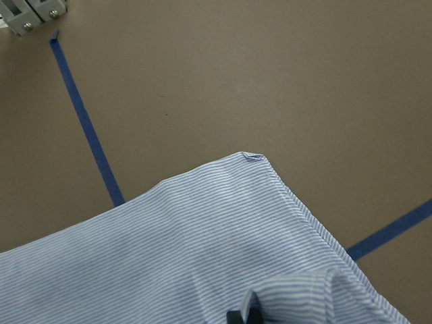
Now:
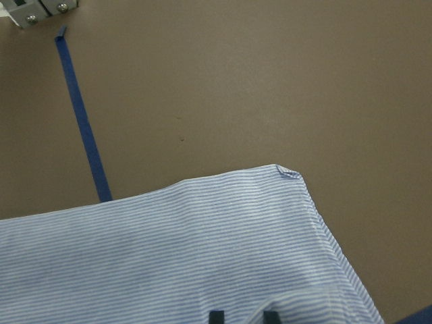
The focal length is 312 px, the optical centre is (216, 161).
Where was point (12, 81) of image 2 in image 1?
[14, 81]
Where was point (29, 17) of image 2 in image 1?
[25, 24]
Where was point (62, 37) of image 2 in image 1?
[55, 39]
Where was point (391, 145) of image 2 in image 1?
[346, 99]
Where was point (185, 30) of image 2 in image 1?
[162, 22]
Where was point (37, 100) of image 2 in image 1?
[38, 94]
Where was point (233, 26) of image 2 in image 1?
[204, 15]
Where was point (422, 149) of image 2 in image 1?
[374, 100]
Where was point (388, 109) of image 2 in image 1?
[342, 69]
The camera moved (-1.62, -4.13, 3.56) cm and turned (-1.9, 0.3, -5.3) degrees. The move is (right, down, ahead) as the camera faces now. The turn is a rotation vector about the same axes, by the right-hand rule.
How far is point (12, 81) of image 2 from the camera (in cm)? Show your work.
Same point in image 1: (14, 81)
Lens distortion: small
With the camera's turn undone = (14, 81) rotated by (1.9, -0.3, 5.3) degrees = (18, 51)
Disparity in y = 51 − 81 = -30 px
Pixels from centre = 51 − 161 = -110 px
Depth = (focal length × move down − pixels from centre × move ahead) ÷ disparity = (312 × (-4.13) − (-110) × 3.56) ÷ (-30) = (-1288.56 − (-391.6)) ÷ (-30) = -896.96 ÷ (-30) = 29.9 cm
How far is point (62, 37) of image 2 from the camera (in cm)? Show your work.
Same point in image 1: (55, 39)
Lens distortion: small
With the camera's turn undone = (55, 39) rotated by (1.9, -0.3, 5.3) degrees = (63, 12)
Disparity in y = 12 − 37 = -25 px
Pixels from centre = 12 − 161 = -149 px
Depth = (focal length × move down − pixels from centre × move ahead) ÷ disparity = (312 × (-4.13) − (-149) × 3.56) ÷ (-25) = (-1288.56 − (-530.44)) ÷ (-25) = -758.12 ÷ (-25) = 30.3 cm
